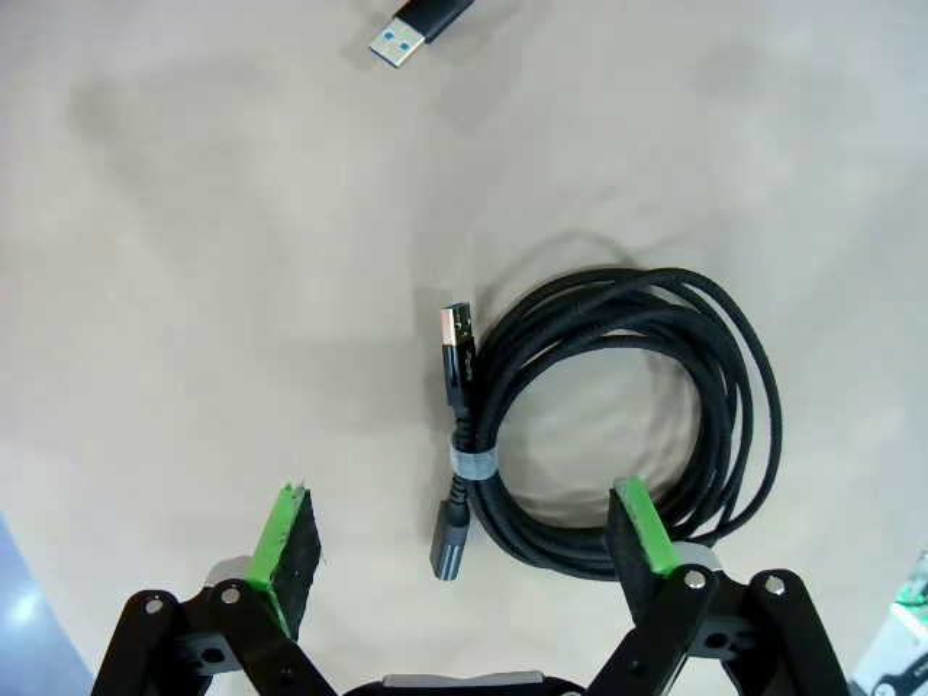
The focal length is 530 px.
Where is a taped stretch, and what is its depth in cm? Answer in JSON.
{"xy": [471, 464], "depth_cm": 17.8}
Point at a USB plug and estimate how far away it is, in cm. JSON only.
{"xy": [457, 331], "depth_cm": 16.9}
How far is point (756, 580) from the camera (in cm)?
9.0
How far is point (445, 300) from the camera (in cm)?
18.2
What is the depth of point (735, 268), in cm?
18.5
